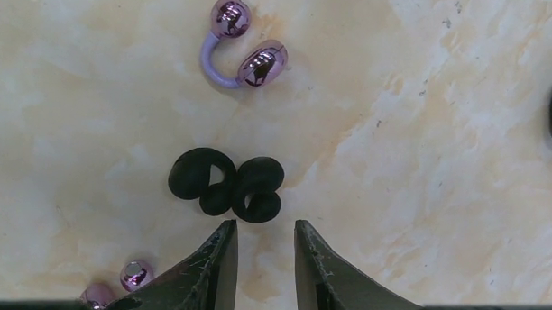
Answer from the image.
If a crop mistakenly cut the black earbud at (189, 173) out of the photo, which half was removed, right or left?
left
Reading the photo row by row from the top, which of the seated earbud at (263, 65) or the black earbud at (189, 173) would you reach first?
the seated earbud
